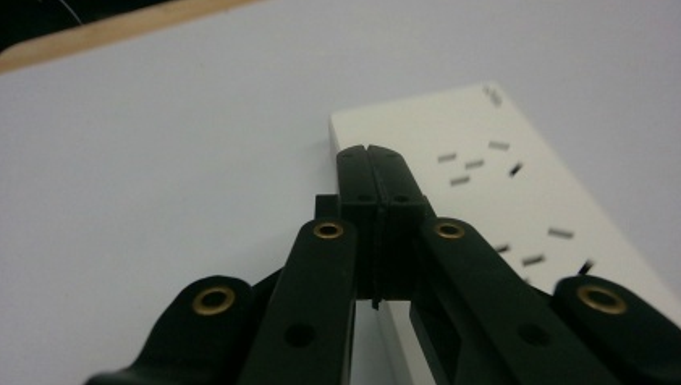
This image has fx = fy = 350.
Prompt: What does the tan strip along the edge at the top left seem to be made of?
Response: Wood, or something wood-like

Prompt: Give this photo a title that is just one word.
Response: Gripper

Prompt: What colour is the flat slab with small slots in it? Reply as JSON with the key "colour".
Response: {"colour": "white"}

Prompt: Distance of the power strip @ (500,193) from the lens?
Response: Around 5.4 in

